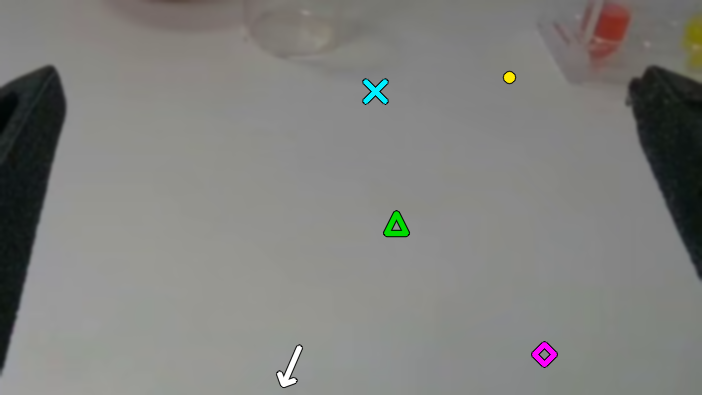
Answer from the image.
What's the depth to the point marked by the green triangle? 405 mm.
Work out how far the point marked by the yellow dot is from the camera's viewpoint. 527 mm.
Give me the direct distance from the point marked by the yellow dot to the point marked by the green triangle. 182 mm.
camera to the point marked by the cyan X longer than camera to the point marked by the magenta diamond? Yes.
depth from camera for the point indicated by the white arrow 324 mm.
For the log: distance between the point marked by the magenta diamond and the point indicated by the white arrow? 123 mm.
